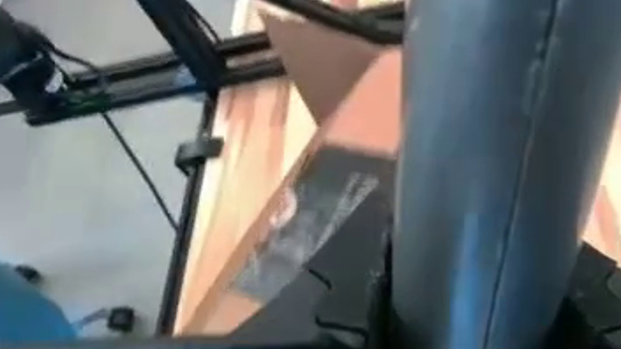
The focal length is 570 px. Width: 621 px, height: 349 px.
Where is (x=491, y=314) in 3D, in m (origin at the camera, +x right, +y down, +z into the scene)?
(0.022, 0.017, 0.067)

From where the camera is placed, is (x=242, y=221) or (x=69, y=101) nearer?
(x=242, y=221)

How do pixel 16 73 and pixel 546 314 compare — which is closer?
pixel 546 314

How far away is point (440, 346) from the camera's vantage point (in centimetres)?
7.2

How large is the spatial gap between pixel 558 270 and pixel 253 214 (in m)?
0.563

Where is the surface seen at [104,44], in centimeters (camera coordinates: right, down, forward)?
(-79.5, -51.3, 232.2)

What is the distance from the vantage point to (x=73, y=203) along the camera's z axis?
1862 mm

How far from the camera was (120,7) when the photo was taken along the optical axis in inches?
96.07

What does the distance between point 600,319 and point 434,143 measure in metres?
0.028

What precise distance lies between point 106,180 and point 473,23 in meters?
1.930

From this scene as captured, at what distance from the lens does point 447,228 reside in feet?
0.210

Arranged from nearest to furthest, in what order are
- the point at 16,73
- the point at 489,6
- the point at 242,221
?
the point at 489,6 → the point at 242,221 → the point at 16,73

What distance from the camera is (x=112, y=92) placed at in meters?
0.792

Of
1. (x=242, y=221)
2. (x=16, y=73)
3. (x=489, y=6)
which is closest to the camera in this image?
(x=489, y=6)

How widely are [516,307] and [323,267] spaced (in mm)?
26

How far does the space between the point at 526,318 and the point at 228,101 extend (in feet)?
2.257

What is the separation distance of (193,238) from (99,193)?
4.329 ft

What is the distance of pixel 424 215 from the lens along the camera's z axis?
0.066 meters

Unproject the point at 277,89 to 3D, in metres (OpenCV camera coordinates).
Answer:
(-0.039, -0.107, 0.715)

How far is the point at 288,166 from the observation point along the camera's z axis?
0.640 meters

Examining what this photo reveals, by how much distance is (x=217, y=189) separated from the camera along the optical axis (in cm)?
65.6

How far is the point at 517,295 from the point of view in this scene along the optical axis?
0.213 feet
